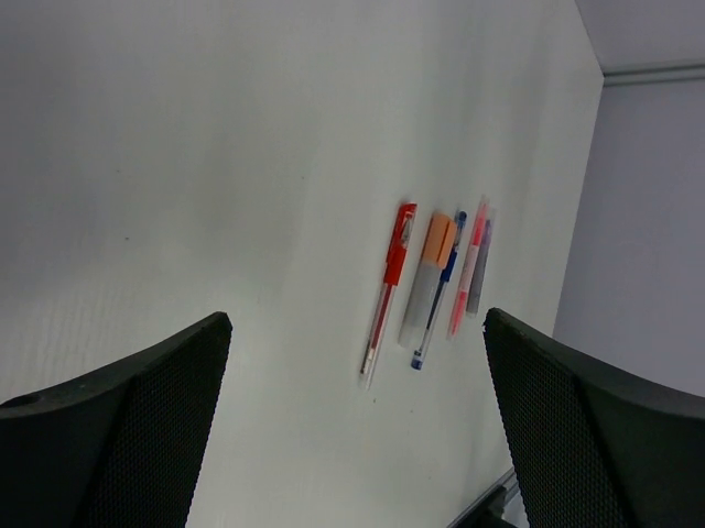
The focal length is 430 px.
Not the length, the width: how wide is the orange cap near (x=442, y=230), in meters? About 0.02 meters.
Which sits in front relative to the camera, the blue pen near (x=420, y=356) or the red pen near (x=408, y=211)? The red pen.
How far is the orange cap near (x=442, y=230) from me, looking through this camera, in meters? About 0.37 meters.
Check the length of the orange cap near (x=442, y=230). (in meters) About 0.04 meters.
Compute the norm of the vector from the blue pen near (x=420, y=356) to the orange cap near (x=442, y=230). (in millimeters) About 116 millimeters.
